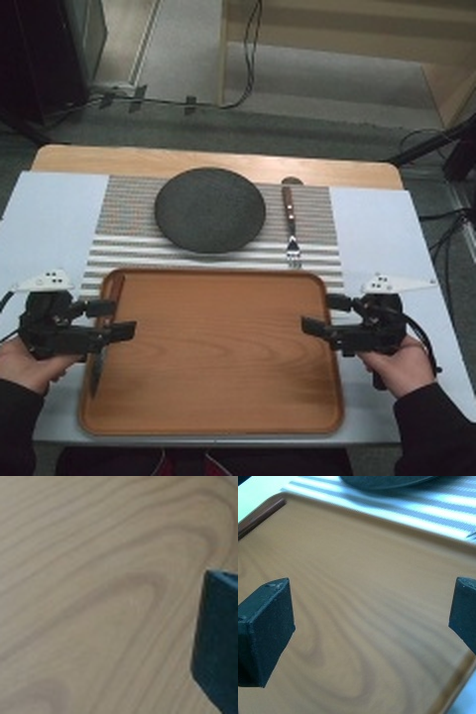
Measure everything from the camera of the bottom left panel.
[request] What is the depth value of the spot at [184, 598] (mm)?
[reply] Roughly 273 millimeters.
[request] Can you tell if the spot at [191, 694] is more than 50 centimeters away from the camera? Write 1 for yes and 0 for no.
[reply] 0
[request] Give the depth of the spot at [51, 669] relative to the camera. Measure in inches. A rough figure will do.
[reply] Roughly 8 inches.
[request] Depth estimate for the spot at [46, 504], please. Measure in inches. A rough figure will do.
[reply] Roughly 10 inches.
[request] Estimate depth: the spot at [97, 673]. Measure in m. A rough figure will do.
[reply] Roughly 0.21 meters.
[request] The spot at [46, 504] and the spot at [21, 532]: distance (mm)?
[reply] Roughly 29 millimeters.
